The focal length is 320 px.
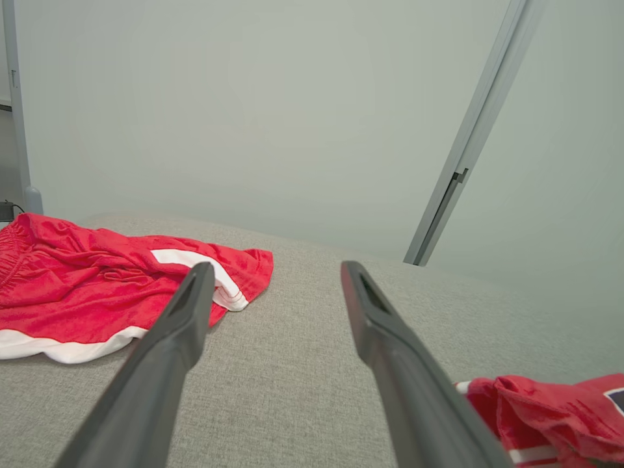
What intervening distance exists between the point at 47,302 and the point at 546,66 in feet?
3.01

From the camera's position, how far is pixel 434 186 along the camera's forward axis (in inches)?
30.44

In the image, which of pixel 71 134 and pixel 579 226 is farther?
pixel 579 226

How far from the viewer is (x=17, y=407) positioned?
17.5 cm

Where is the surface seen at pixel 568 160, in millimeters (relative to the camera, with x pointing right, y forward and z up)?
(579, 759, 167)

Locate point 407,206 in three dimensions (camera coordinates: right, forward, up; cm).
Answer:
(22.6, 78.8, 6.5)

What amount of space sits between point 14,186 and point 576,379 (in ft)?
6.04

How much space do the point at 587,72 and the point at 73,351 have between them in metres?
0.97

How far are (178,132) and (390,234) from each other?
1.826 ft

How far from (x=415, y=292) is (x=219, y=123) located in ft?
1.77

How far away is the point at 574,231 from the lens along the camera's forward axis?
0.83 metres

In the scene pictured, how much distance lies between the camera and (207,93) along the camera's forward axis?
0.67 m

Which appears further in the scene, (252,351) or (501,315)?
(501,315)

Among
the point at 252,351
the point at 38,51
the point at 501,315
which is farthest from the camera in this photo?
the point at 38,51

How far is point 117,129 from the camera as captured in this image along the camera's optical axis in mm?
688

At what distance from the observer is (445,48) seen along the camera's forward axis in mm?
661

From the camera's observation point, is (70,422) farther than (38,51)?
No

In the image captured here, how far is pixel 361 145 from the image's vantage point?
72.8 cm

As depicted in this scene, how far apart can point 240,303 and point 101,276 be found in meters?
0.14

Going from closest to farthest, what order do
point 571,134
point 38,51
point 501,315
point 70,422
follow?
point 70,422 → point 501,315 → point 38,51 → point 571,134

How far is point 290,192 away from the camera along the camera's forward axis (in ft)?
2.50

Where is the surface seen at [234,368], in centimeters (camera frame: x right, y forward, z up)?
(-6.1, 24.1, -10.6)

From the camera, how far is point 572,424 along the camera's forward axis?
0.18 m
